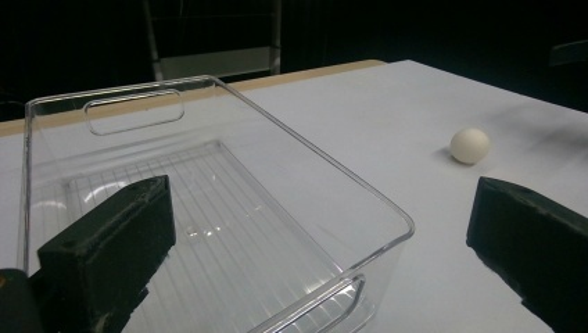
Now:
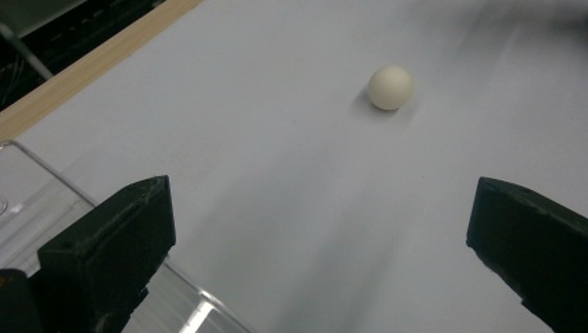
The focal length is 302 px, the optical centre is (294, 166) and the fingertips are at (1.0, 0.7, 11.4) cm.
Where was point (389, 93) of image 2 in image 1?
[468, 147]
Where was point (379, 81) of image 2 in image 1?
[460, 136]
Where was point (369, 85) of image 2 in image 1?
[451, 142]
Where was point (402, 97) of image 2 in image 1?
[479, 153]
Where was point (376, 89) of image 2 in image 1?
[456, 143]
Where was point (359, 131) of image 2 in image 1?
[437, 169]
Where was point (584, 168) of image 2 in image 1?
out of view
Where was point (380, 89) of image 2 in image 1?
[460, 143]
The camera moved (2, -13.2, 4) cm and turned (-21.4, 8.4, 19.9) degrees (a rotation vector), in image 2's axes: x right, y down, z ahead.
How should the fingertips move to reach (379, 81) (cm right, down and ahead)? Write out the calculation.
In image 1: (460, 136)
Lens distortion: small
With the camera's turn undone = (460, 136) rotated by (21.4, -8.4, -19.9) degrees = (385, -35)
Parallax in y = -35 - 81 = -116 px
Pixels from centre = -35 - 166 = -201 px
Depth = (focal length · move down - pixels from centre · move ahead) / parallax = (302 · (-13.2) - (-201) · 4) / (-116) = (-3986.4 - (-804)) / (-116) = -3182.4 / (-116) = 27.4 cm
Right of the camera = (x - centre x) · depth / focal length = (379 - 294) · 27.4 / 302 = 7.7 cm
Down from the camera = (y - centre y) · depth / focal length = (81 - 166) · 27.4 / 302 = -7.7 cm
Offset = (right, down, depth) - fingertips = (7.7, -7.7, 27.4) - (1.0, 0.7, 11.4) = (6.7, -8.4, 16.0) cm
Between the fingers? no
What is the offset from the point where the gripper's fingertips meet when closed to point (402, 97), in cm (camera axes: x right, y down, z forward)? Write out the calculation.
In image 1: (479, 153)
Lens distortion: small
With the camera's turn undone = (479, 153) rotated by (21.4, -8.4, -19.9) degrees = (406, -21)
Parallax in y = -21 - 97 = -118 px
Pixels from centre = -21 - 166 = -187 px
Depth = (focal length · move down - pixels from centre · move ahead) / parallax = (302 · (-13.2) - (-187) · 4) / (-118) = (-3986.4 - (-748)) / (-118) = -3238.4 / (-118) = 27.4 cm
Right of the camera = (x - centre x) · depth / focal length = (402 - 294) · 27.4 / 302 = 9.8 cm
Down from the camera = (y - centre y) · depth / focal length = (97 - 166) · 27.4 / 302 = -6.3 cm
Offset = (right, down, depth) - fingertips = (9.8, -6.3, 27.4) - (1.0, 0.7, 11.4) = (8.8, -7.0, 16.0) cm
Between the fingers? no
